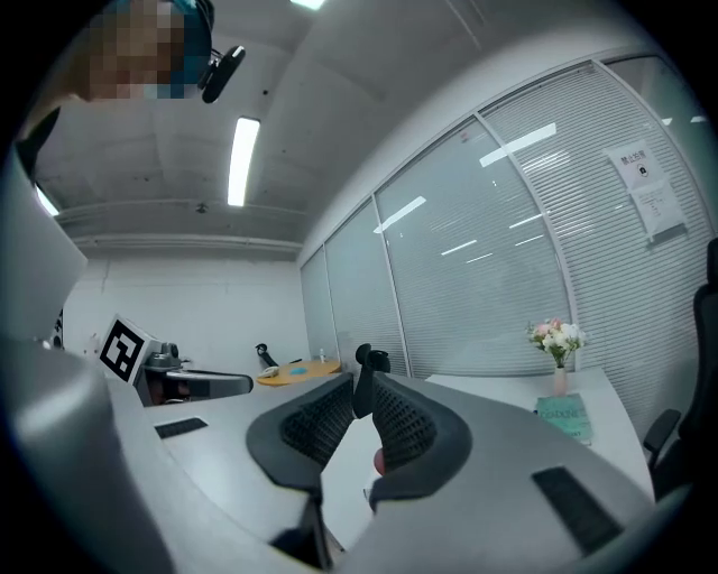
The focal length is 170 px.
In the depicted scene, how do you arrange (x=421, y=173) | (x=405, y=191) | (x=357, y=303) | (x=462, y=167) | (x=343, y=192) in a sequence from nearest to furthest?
(x=462, y=167) → (x=421, y=173) → (x=405, y=191) → (x=357, y=303) → (x=343, y=192)

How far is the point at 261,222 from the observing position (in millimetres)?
2998

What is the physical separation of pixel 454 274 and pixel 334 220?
1720 mm

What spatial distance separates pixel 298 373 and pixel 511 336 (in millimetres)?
1918

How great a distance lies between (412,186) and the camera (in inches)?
48.99

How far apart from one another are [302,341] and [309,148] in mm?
3302

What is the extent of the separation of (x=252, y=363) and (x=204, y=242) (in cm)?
224.0

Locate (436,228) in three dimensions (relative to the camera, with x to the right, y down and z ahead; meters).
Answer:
(0.547, -0.441, 1.109)

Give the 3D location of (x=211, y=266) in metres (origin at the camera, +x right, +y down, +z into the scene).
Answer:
(-2.764, -0.447, 2.567)

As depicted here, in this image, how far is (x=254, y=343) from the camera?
266.8 centimetres

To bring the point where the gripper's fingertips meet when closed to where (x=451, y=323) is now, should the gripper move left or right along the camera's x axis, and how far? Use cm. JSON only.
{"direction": "right", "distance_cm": 61.7}

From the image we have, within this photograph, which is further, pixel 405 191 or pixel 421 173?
pixel 405 191

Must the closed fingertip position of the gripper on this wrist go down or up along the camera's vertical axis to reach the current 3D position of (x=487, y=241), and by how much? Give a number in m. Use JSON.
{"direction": "up", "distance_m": 0.341}

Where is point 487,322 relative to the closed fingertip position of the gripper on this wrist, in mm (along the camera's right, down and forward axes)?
(762, 137, 755)

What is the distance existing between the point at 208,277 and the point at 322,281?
2210 millimetres

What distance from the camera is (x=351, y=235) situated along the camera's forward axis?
1914 mm

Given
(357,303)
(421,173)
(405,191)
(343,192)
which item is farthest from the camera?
(343,192)

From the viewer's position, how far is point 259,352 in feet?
8.286

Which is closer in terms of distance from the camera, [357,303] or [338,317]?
[357,303]

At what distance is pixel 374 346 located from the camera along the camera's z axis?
163.7 centimetres

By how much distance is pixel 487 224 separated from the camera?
2.756 ft

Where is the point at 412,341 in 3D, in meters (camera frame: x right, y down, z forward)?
(0.417, 0.409, 1.293)

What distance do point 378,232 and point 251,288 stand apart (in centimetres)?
261.1

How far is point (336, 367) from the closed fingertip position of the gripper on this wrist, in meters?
1.978

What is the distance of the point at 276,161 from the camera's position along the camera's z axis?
7.014 ft

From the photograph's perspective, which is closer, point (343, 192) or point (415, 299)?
point (415, 299)

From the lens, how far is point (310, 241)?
2838mm
